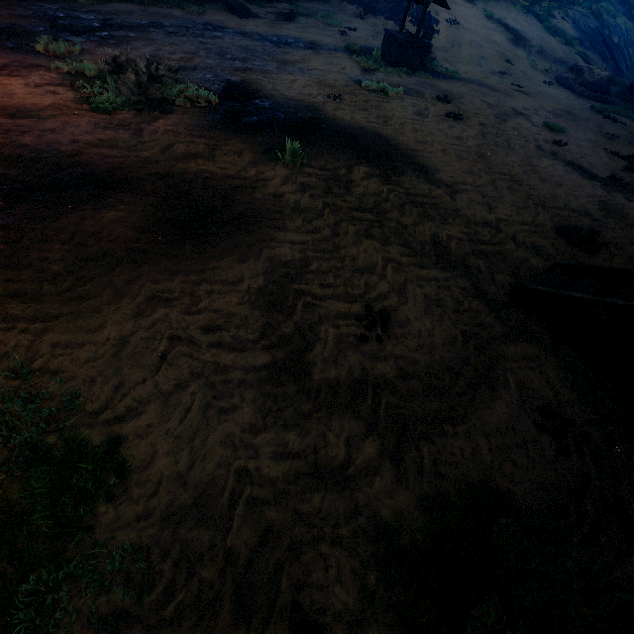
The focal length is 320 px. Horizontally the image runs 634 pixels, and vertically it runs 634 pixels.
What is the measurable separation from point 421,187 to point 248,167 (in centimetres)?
314

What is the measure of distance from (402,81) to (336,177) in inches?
302

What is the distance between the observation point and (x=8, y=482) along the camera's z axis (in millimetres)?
2129

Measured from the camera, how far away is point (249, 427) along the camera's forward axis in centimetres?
259

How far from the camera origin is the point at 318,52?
1111cm

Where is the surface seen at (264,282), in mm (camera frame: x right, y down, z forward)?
(-592, -389, 3605)

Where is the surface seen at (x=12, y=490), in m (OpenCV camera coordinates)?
(-2.03, 1.16, 2.11)

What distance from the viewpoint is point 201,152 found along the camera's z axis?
5.22 meters

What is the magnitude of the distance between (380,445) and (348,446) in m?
0.28

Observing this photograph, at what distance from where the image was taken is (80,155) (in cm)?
467

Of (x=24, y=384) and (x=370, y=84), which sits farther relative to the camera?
(x=370, y=84)

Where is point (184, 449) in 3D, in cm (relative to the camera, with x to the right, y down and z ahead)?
(-100, 100, 241)

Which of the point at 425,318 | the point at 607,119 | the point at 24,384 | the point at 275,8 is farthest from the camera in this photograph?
the point at 275,8

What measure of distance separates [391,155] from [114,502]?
7.03m

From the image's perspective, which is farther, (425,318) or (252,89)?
(252,89)

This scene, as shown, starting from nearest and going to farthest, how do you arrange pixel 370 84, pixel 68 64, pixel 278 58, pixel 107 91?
pixel 107 91 < pixel 68 64 < pixel 370 84 < pixel 278 58

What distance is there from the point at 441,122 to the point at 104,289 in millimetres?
9106

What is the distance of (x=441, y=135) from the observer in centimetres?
786

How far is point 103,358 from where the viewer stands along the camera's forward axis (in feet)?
9.12

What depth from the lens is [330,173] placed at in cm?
557

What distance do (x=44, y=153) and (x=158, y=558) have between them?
17.9 ft

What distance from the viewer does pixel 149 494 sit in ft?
7.22
